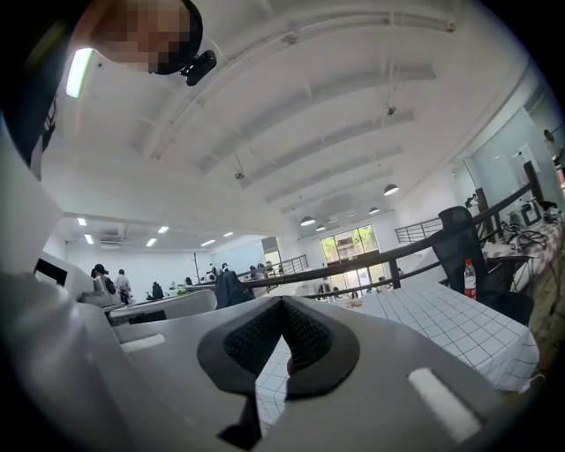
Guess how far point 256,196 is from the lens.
I'd say 4.65 m.
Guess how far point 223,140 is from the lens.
I'd say 2.22 m.
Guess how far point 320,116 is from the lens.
I'd say 2.20 m.
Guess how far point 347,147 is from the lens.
I'd say 3.15 m.
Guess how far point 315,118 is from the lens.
I'd say 2.27 m.
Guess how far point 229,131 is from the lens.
I'd say 2.05 m.
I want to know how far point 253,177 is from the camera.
The depth is 3.71 m.
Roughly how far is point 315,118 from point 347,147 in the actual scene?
roughly 1.41 m
